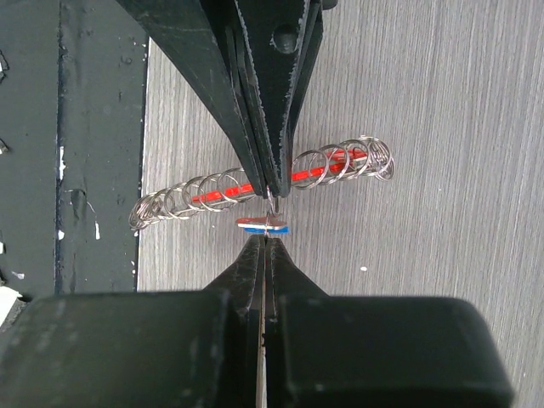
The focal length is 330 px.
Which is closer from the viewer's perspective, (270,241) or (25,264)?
(270,241)

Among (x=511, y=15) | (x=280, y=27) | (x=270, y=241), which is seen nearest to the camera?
(x=280, y=27)

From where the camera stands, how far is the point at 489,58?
279mm

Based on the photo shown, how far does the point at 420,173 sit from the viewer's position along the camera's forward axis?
0.934 ft

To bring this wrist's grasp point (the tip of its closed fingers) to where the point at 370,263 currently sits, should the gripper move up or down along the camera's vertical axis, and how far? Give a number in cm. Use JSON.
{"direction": "down", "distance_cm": 3.5}

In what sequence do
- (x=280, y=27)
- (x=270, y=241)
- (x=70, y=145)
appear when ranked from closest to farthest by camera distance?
(x=280, y=27) → (x=270, y=241) → (x=70, y=145)

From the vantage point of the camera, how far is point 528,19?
279 mm

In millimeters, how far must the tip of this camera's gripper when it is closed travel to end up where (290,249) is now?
133

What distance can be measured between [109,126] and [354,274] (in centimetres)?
23.2

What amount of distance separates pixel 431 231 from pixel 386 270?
5.3 cm

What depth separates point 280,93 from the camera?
0.351ft

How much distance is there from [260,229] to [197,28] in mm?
89

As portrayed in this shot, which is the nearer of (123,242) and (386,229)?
(123,242)

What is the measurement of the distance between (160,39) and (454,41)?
0.27 meters

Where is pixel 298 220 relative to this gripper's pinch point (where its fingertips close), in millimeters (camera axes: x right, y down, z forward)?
(24, -4, 128)

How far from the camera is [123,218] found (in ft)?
0.85

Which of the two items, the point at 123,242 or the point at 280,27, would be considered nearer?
the point at 280,27

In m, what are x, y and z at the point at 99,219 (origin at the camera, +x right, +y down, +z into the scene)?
(-0.136, 0.013, 0.258)

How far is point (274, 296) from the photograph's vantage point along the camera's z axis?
8.1 cm

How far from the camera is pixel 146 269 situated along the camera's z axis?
267 mm

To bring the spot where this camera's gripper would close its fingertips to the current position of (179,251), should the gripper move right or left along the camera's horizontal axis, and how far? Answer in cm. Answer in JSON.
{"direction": "left", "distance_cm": 7.3}

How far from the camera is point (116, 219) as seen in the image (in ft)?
0.85

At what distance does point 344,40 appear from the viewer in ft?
0.86

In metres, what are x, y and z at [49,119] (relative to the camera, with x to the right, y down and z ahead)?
(-0.165, -0.062, 0.243)

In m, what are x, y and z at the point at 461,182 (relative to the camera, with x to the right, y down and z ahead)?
(0.166, -0.019, 0.291)

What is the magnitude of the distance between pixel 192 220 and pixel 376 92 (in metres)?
0.18

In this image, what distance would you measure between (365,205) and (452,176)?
0.08m
